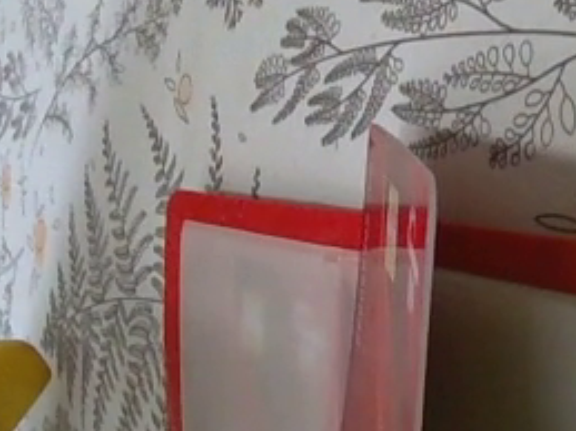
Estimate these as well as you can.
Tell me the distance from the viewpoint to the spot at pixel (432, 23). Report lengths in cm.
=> The distance from the camera to the spot at pixel (432, 23) is 12.9 cm.
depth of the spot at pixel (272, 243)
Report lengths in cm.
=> Along the camera's viewing axis, the spot at pixel (272, 243) is 16.0 cm out.
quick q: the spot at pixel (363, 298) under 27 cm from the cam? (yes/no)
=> yes
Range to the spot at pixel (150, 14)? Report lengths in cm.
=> In camera coordinates, the spot at pixel (150, 14) has a depth of 23.2 cm.
